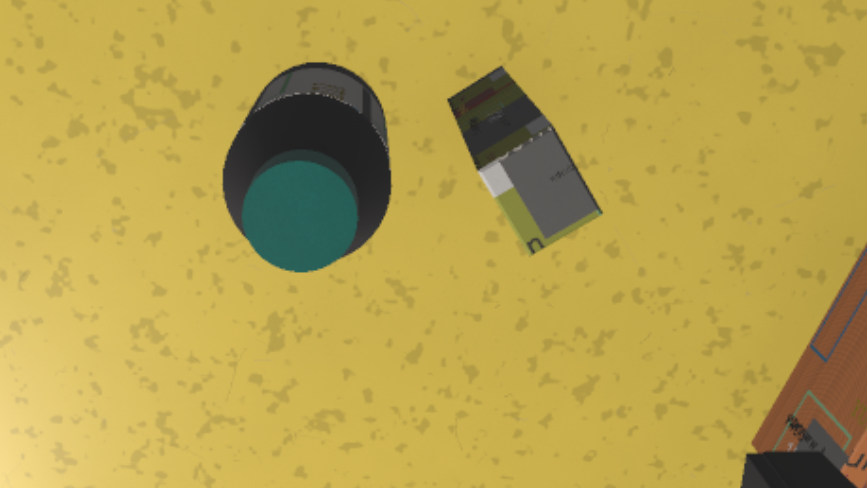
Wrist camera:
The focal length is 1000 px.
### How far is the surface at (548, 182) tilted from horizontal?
Around 0°

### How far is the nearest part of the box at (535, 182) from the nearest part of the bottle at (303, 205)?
Around 2.3 cm

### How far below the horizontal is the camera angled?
Around 71°

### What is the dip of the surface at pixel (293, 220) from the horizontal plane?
Around 0°

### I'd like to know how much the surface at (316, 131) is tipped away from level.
Around 62°

